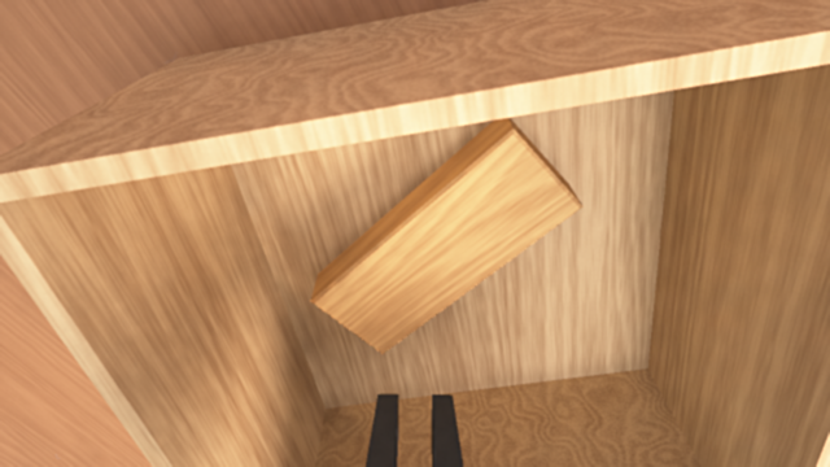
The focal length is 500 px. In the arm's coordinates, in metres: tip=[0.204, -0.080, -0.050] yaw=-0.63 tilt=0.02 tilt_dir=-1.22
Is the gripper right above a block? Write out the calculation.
Block: at (446, 236)
Going straight down, the gripper lands at: (414, 300)
Offset right in the picture: about 0.010 m
Offset up in the picture: about 0.038 m
Picture right, in the arm's axes = (cos(yaw), sin(yaw)) = (cos(-0.63), sin(-0.63)) = (0.808, -0.589)
Picture up, in the arm's axes = (-sin(yaw), cos(yaw)) = (0.589, 0.808)
Move = offset right * picture right + offset up * picture up = 0.010 * (0.808, -0.589) + 0.038 * (0.589, 0.808) = (0.030, 0.025) m
Target = tip + move = (0.204, -0.080) + (0.030, 0.025) = (0.234, -0.055) m
Length of the move = sqrt(0.030^2 + 0.025^2) = 0.039 m
Lined up (within 0.02 m)? 0.039 >= 0.02, so no
